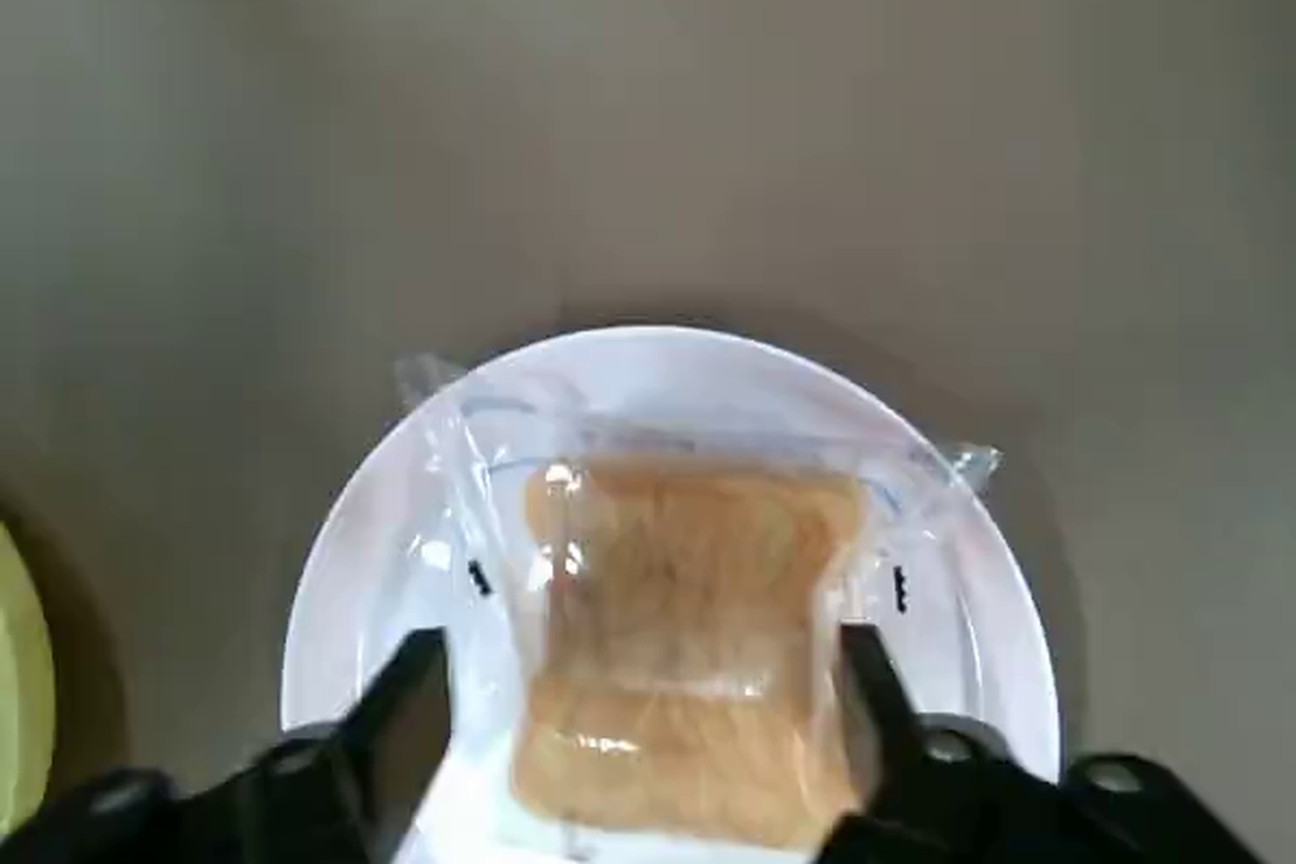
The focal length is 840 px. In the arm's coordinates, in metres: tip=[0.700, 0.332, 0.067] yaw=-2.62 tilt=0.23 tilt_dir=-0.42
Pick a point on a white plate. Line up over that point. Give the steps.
White plate: pixel (363, 587)
Going straight down, the gripper lands at: (681, 601)
Offset right in the image ≈ -0.087 m
Offset up in the image ≈ -0.002 m
Image right, in the arm's axes = (cos(yaw), sin(yaw)) = (cos(-2.62), sin(-2.62)) = (-0.867, -0.498)
Image up, in the arm's axes = (-sin(yaw), cos(yaw)) = (0.498, -0.867)
Move = offset right × image right + offset up × image up = -0.087 × (-0.867, -0.498) + (-0.002) × (0.498, -0.867) = (0.074, 0.045) m
Goal = tip + move = (0.700, 0.332) + (0.074, 0.045) = (0.774, 0.377) m
Distance to move = √(0.074² + 0.045²) = 0.087 m
Lined up before moving (within 0.02 m)? 0.087 ≥ 0.02, so no
